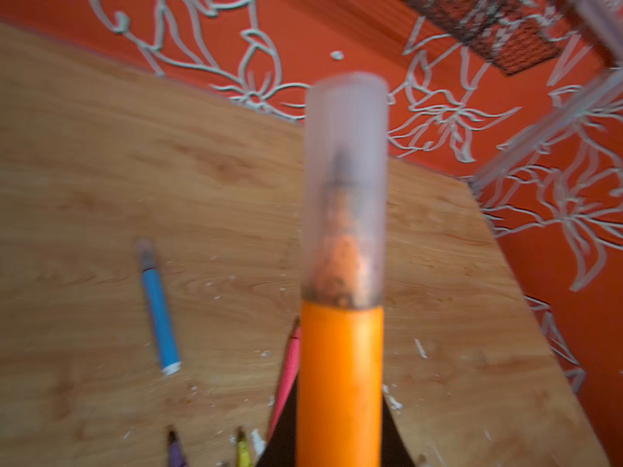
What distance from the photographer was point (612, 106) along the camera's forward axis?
53.3cm

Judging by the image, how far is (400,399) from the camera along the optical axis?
0.237ft

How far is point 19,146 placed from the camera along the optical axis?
0.308 metres

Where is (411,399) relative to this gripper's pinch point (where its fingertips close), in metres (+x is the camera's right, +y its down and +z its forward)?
(0.128, 0.159, 0.252)

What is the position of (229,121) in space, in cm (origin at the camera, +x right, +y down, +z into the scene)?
(-14.1, -18.4, 46.3)

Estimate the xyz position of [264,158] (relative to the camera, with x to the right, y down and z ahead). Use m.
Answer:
(-0.079, -0.121, 0.453)

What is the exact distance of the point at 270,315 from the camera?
328mm

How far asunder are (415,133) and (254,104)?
38.6 centimetres

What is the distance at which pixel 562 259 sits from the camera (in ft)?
1.943

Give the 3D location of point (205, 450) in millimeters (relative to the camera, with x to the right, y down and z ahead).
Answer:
(-94, 181, 247)

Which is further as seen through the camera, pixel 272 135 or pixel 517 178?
pixel 517 178

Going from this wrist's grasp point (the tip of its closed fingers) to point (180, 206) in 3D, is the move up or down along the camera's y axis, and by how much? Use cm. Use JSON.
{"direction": "up", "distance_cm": 8.1}

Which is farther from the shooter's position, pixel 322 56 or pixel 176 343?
pixel 322 56

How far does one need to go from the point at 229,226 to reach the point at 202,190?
0.207 feet

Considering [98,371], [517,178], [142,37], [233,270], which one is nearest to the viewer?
[98,371]

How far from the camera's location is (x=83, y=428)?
8.92 inches

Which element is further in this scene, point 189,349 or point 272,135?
point 272,135

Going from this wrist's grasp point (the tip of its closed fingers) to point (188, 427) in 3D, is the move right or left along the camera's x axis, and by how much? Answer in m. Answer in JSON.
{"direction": "left", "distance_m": 0.116}

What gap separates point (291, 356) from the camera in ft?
1.004

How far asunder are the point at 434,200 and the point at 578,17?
0.404 m

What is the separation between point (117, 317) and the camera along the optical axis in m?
0.269

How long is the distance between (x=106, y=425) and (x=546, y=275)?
2.782ft

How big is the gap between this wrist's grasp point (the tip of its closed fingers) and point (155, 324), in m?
0.236

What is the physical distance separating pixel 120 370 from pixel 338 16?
52.9 centimetres

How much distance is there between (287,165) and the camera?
0.470m

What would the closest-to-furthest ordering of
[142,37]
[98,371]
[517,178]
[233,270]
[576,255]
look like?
1. [98,371]
2. [233,270]
3. [142,37]
4. [576,255]
5. [517,178]

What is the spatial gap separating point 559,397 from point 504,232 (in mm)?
393
